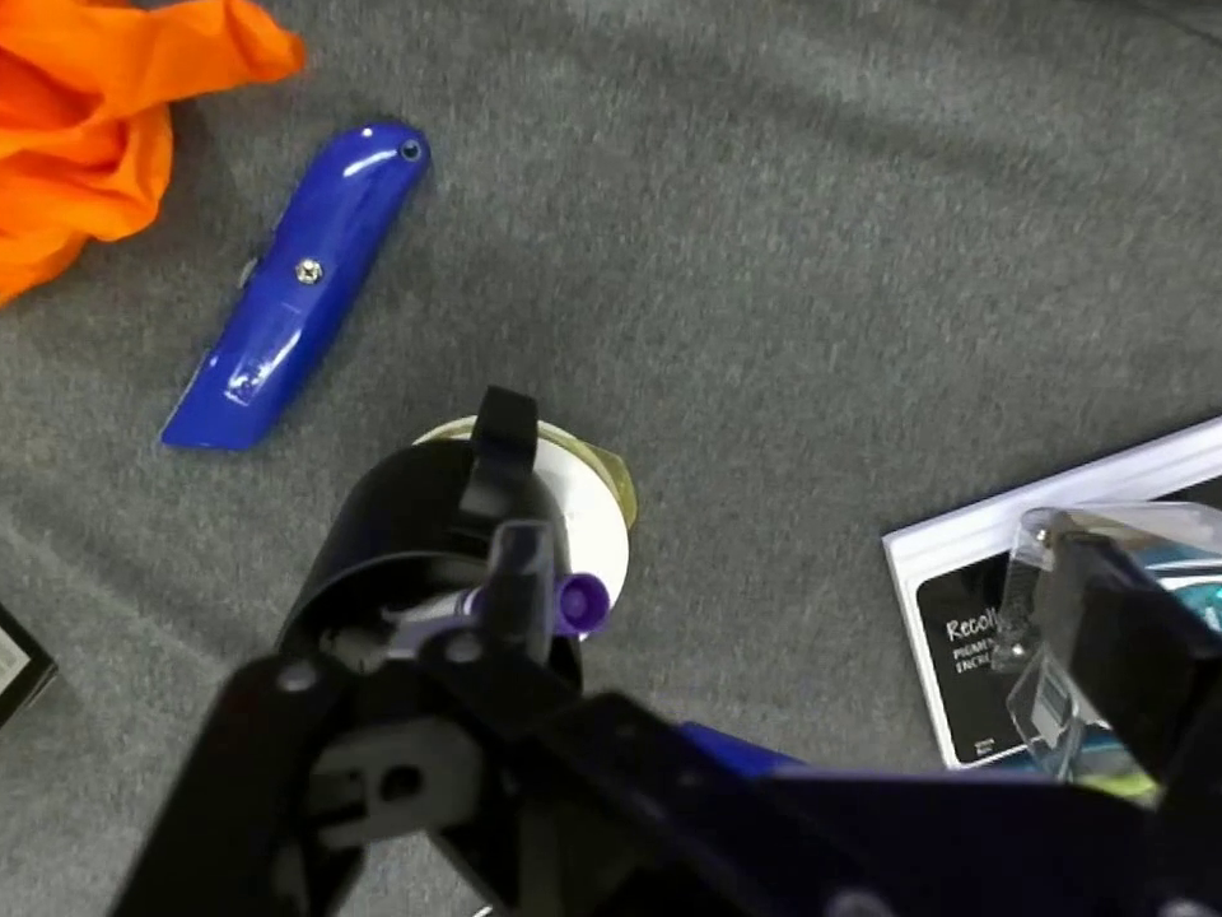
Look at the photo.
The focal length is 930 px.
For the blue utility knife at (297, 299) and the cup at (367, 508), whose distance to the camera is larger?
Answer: The farther one is the blue utility knife.
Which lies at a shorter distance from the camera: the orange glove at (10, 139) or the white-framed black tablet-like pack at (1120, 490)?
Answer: It looks like the orange glove is nearer.
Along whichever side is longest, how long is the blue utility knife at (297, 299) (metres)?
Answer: Around 0.134 m, longest side.
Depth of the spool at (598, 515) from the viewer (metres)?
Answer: 0.350 m, roughly.
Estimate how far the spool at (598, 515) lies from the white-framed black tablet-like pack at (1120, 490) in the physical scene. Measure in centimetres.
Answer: Just about 22.4 cm.
